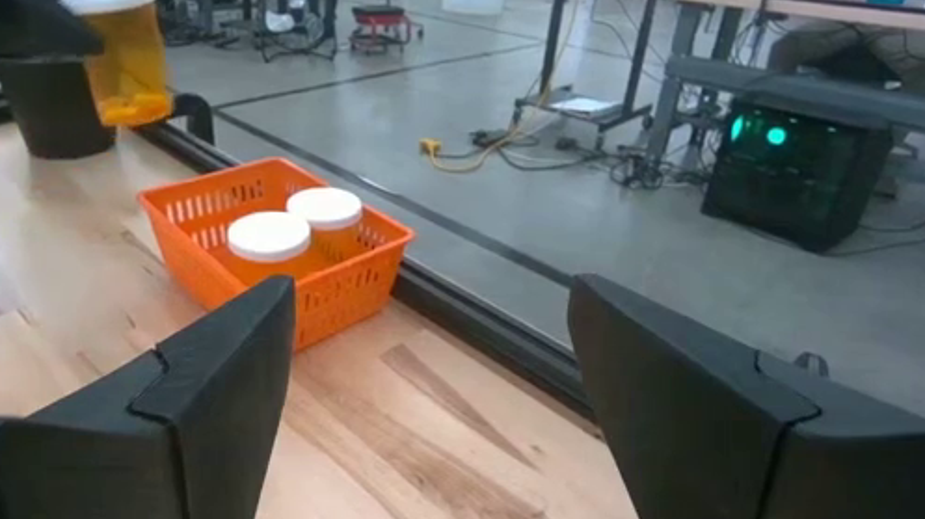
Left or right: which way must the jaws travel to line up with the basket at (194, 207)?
left
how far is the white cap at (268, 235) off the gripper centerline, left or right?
6.9 cm to the left
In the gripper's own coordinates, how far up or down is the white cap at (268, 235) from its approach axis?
8.1 cm down
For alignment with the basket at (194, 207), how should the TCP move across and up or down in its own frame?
13.7 cm to the left / 10.0 cm down
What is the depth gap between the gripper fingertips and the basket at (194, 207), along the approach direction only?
29.2 cm
